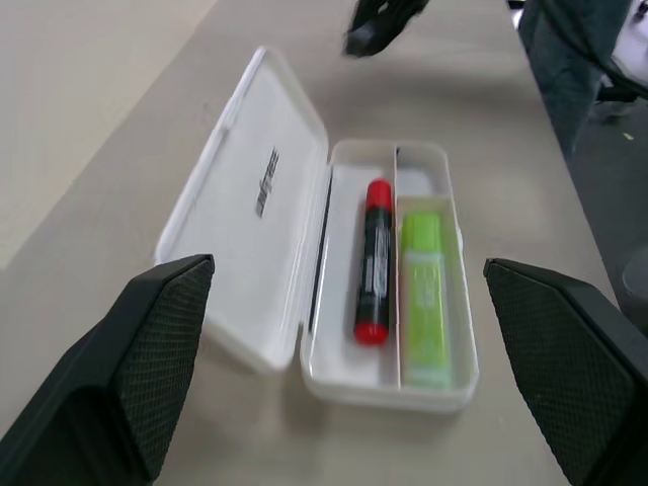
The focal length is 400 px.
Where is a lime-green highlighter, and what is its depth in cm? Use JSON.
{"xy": [426, 367], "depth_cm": 19.5}
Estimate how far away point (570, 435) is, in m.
0.068
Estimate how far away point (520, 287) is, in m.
0.086
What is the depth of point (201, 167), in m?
0.172
